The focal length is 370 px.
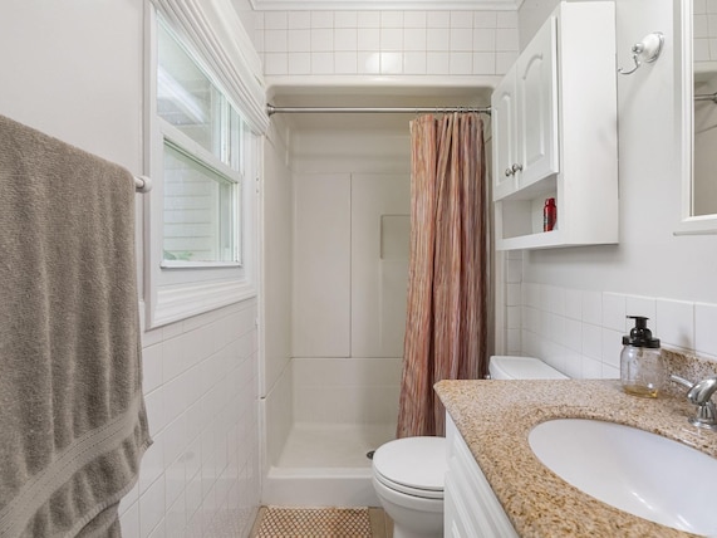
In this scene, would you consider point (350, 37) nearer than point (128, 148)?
No

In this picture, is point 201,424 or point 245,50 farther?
point 245,50

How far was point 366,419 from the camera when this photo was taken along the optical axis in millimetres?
2500

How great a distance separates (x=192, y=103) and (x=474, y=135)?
1236 mm

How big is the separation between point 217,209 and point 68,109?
0.84m

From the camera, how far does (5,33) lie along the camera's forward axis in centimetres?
54

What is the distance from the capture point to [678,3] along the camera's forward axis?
760 mm

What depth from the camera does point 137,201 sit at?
32.9 inches

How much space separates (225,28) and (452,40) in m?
1.09

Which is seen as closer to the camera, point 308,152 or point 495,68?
point 495,68

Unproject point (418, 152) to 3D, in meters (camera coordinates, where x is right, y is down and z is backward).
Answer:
(0.30, -0.57, -1.81)

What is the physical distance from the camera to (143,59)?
0.87m

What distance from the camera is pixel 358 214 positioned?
252cm

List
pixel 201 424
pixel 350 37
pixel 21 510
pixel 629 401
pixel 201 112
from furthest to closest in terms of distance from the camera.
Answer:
pixel 350 37 → pixel 201 112 → pixel 201 424 → pixel 629 401 → pixel 21 510

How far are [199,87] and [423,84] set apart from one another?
1.01 m

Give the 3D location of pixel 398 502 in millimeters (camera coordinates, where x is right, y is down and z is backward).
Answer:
(143, 817, -1292)

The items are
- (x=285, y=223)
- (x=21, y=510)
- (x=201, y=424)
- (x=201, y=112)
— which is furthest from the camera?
(x=285, y=223)

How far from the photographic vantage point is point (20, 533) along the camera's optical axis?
0.42m

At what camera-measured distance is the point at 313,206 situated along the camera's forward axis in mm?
2535

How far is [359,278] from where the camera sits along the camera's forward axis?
2533 mm

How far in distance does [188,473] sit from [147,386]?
0.37m

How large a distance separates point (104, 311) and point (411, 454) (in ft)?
4.21

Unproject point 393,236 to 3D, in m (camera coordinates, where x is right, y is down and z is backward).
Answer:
(0.24, -0.22, -2.52)
